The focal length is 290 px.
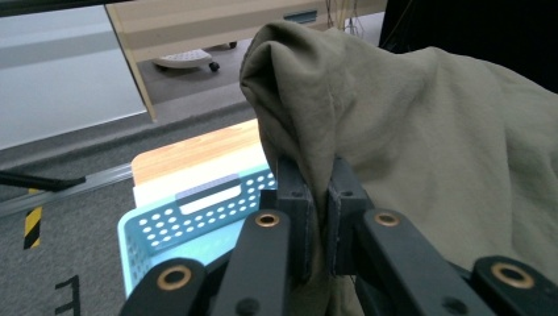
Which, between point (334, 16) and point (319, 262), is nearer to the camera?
point (319, 262)

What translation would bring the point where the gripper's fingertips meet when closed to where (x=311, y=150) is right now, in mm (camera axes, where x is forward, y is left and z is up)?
(-26, 0, 10)

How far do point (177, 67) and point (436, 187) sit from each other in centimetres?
187.7

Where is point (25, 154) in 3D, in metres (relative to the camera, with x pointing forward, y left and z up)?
(1.300, 1.165, 0.015)

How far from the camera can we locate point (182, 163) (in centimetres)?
51.3

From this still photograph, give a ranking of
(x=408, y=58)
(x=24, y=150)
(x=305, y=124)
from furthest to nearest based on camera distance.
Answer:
(x=24, y=150) → (x=408, y=58) → (x=305, y=124)

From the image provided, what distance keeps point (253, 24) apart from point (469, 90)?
1466mm

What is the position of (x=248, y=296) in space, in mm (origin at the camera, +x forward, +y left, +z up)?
(49, 5, -24)

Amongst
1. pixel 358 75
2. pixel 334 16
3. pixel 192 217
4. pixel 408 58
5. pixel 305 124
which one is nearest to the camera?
pixel 305 124

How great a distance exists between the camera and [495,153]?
0.559ft

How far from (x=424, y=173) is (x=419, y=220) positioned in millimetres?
29

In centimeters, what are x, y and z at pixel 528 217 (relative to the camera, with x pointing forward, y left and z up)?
(17.8, -15.6, -3.8)

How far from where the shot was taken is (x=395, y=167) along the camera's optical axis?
15.0cm

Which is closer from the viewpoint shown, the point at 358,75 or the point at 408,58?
the point at 358,75

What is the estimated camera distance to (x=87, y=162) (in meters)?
1.312

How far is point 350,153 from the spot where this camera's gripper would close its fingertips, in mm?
25

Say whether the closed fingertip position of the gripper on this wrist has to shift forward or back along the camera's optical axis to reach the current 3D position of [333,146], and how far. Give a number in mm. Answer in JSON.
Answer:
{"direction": "back", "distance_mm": 22}

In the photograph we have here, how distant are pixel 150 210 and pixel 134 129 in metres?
1.305

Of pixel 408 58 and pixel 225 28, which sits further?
pixel 225 28

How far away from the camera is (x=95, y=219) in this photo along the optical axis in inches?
43.85

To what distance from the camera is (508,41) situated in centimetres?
118.8

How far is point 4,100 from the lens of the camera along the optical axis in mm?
1165

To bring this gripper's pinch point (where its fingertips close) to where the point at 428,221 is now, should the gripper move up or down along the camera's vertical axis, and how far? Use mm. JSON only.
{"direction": "down", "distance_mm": 25}

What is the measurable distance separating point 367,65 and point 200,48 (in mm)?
1448

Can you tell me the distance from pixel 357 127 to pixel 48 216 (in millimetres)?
1391

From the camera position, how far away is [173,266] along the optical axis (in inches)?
2.38

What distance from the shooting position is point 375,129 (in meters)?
0.132
